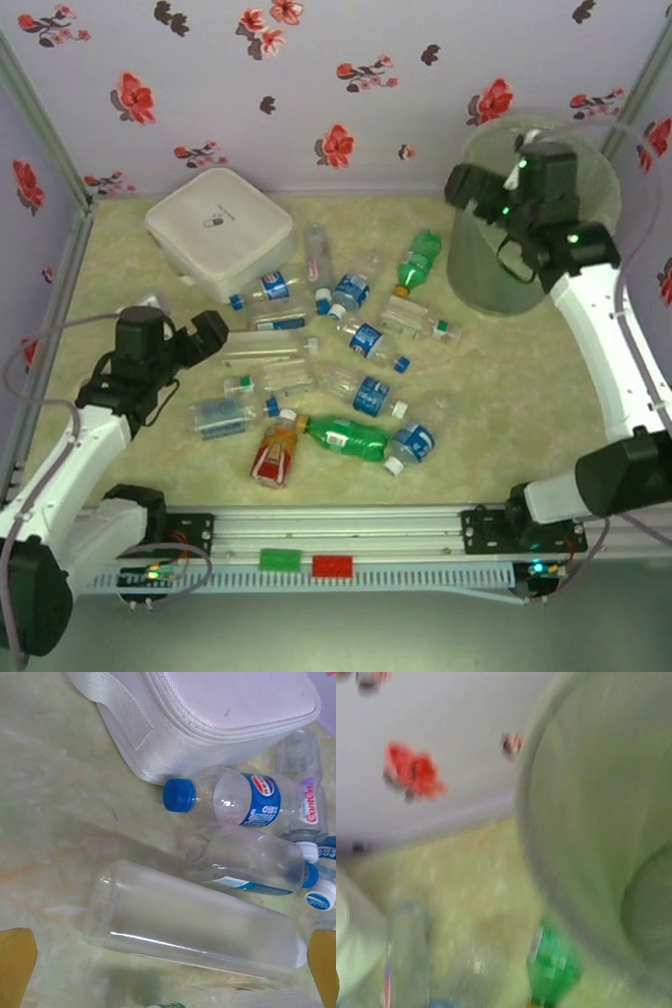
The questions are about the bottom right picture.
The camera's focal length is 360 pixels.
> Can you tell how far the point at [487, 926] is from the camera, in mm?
roughly 486 mm
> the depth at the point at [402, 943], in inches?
roughly 18.7 in
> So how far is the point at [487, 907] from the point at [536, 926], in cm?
roughly 7.8 cm
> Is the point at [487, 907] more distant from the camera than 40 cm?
yes
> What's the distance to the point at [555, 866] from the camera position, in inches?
roughly 7.0 in
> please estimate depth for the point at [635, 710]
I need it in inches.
roughly 10.4 in
